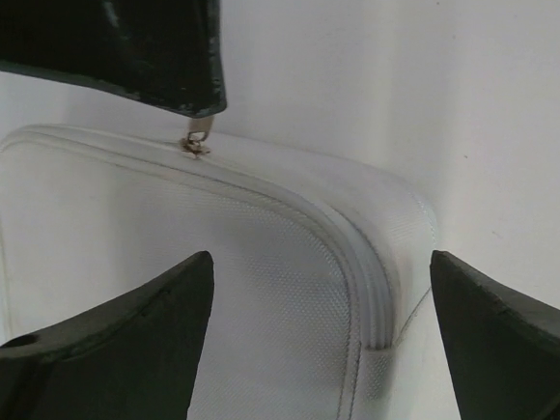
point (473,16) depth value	18.3 cm
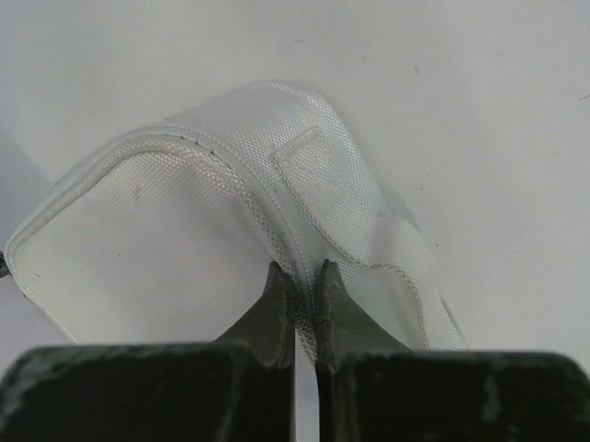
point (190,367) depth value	3.4 cm
